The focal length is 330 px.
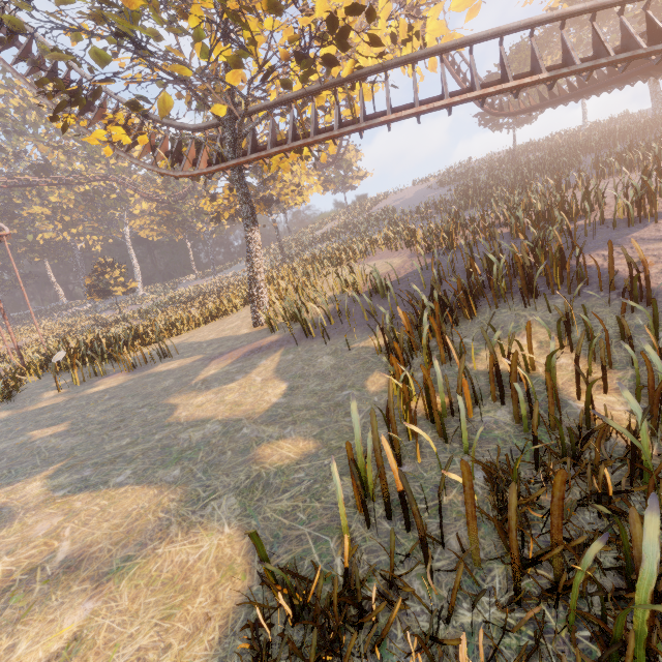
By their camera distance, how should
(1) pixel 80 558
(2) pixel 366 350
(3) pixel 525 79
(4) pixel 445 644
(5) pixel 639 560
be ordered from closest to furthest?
(5) pixel 639 560 → (4) pixel 445 644 → (1) pixel 80 558 → (2) pixel 366 350 → (3) pixel 525 79

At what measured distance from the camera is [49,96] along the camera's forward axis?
38.6 feet

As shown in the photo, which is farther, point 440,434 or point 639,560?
point 440,434

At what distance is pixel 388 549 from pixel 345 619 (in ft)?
2.39

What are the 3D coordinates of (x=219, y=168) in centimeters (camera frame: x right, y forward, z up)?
(-430, 1280, 630)

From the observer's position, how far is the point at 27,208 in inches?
2149

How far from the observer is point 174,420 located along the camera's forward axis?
679 cm

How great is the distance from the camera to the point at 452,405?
4.76m

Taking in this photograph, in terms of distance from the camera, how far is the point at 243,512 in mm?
3754

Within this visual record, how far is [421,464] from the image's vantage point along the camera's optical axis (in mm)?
3977

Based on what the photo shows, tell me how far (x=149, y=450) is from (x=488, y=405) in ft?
18.3

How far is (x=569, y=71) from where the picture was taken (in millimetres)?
9164

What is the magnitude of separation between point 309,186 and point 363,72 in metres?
24.9

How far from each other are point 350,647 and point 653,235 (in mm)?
10682

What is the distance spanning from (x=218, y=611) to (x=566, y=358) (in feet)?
18.8

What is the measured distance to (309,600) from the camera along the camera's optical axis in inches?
104

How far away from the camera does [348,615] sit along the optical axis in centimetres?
246

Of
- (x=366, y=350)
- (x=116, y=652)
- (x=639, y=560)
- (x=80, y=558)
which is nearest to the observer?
(x=639, y=560)

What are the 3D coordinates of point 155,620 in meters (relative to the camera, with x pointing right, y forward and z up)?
(-1.43, 2.71, -2.36)

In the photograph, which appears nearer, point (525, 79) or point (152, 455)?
point (152, 455)

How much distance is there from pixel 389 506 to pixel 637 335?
16.2ft

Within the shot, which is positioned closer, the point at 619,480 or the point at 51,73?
the point at 619,480

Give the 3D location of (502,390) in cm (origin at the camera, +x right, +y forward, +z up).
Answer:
(244, 472, -85)
